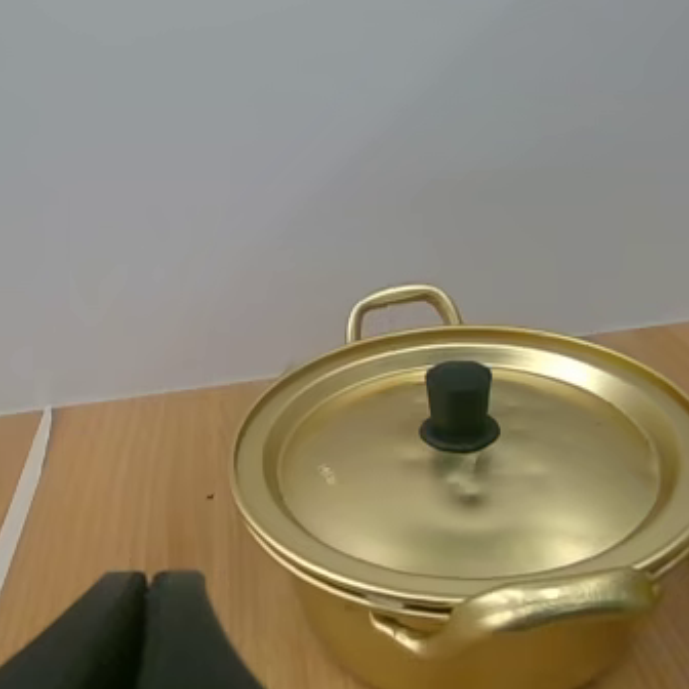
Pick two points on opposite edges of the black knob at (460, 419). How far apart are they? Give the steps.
Actual span ~ 3.2 cm
Endpoints: (460, 361), (460, 452)
Apparent span = 452 - 361 = 91 px
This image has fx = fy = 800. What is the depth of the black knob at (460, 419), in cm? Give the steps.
Distance from the camera = focal length * actual span / apparent span = 800 * 3.2 / 91 = 28.1 cm
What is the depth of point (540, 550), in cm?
24.2
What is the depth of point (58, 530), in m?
0.409
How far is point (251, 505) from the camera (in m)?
0.280
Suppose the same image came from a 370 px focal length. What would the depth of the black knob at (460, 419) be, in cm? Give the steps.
Distance from the camera = focal length * actual span / apparent span = 370 * 3.2 / 91 = 13.0 cm
